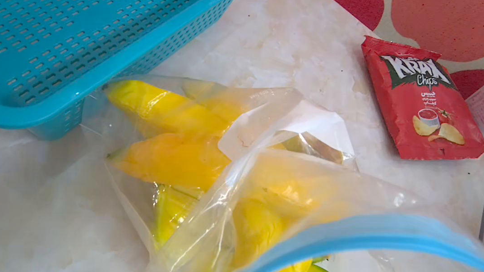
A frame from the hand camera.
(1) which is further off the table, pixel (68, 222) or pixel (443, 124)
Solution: Pixel (443, 124)
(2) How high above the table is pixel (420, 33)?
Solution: 1.6 centimeters
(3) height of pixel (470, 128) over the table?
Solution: 3.1 centimeters
